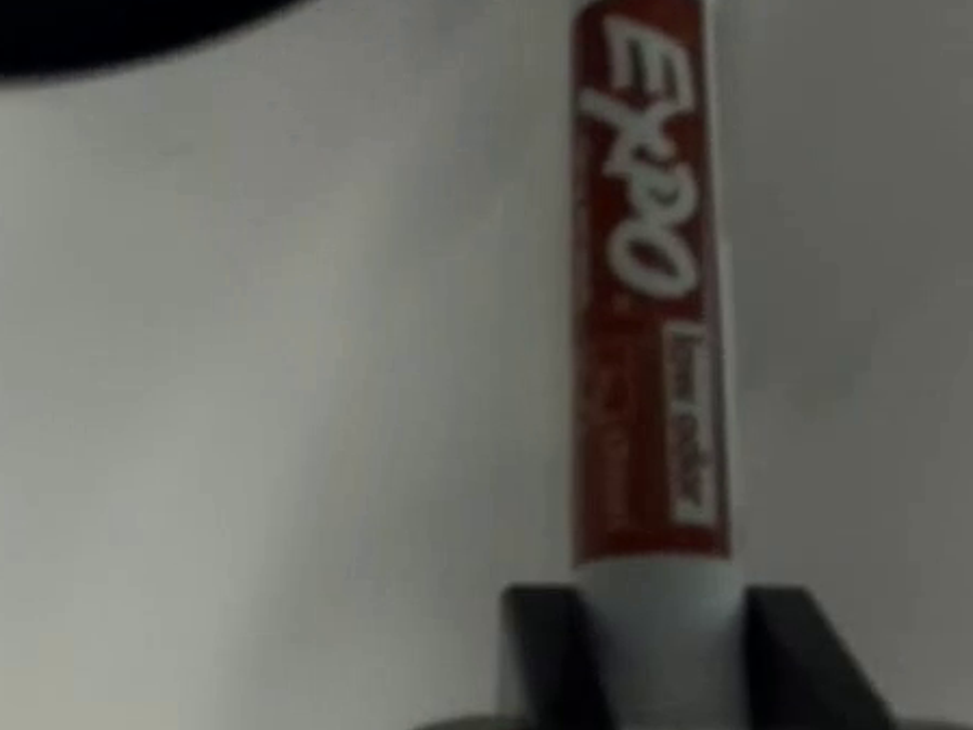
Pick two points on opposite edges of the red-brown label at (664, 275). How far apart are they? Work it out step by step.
Actual span ≈ 1.5 cm
Edge pixels: (575, 276), (718, 275)
Apparent span = √((718 − 575)² + (276 − 275)²) = 143 px
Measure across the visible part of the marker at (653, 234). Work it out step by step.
Actual span ≈ 1.6 cm
Edge pixels: (574, 237), (719, 233)
Apparent span = √((719 − 574)² + (237 − 233)²) = 145 px
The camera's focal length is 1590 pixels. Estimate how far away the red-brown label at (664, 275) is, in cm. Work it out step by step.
Distance from the camera = focal length × actual span ÷ apparent span = 1590 × 1.5 ÷ 143 = 16.7 cm
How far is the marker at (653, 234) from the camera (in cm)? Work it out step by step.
Distance from the camera = focal length × actual span ÷ apparent span = 1590 × 1.6 ÷ 145 = 17.5 cm
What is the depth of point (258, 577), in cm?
20.5
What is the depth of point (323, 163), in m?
0.195
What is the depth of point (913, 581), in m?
0.226
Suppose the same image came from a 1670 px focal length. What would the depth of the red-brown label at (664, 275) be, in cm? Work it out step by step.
Distance from the camera = focal length × actual span ÷ apparent span = 1670 × 1.5 ÷ 143 = 17.5 cm
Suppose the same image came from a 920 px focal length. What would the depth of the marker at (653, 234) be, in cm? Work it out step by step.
Distance from the camera = focal length × actual span ÷ apparent span = 920 × 1.6 ÷ 145 = 10.2 cm
